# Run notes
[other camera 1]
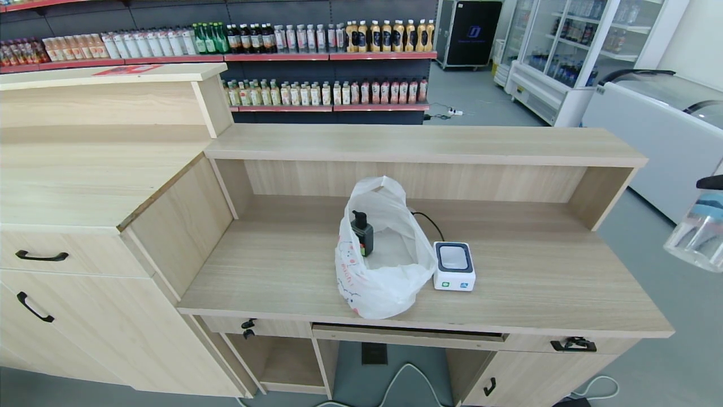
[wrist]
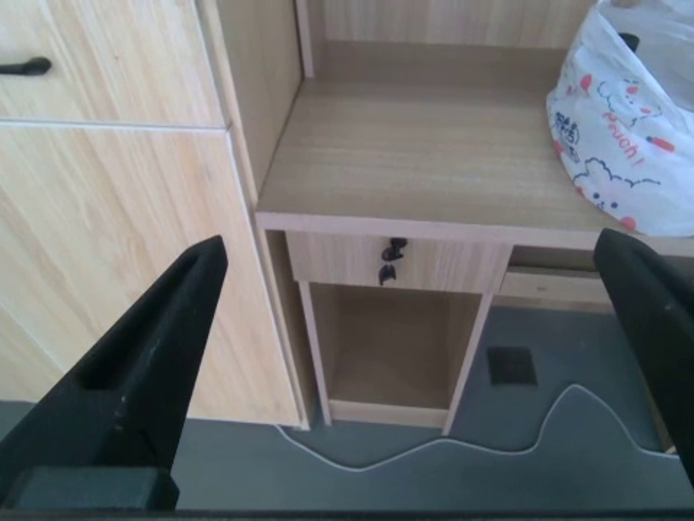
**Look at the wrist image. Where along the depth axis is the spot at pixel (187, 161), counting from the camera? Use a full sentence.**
The spot at pixel (187, 161) is at a depth of 50.6 cm.

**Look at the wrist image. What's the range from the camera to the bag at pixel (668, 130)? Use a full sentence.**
From where the picture was taken, the bag at pixel (668, 130) is about 47.1 cm away.

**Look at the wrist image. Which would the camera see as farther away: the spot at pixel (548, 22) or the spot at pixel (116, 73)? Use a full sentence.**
Of the spot at pixel (548, 22) and the spot at pixel (116, 73), the more remote from the camera is the spot at pixel (548, 22).

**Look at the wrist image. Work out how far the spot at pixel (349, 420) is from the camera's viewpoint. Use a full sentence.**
The distance between the lens and the spot at pixel (349, 420) is 104.9 cm.

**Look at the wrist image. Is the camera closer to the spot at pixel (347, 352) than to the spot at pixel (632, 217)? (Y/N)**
N

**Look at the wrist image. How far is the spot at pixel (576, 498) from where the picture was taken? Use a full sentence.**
Measured from the camera, the spot at pixel (576, 498) is 93.0 cm away.

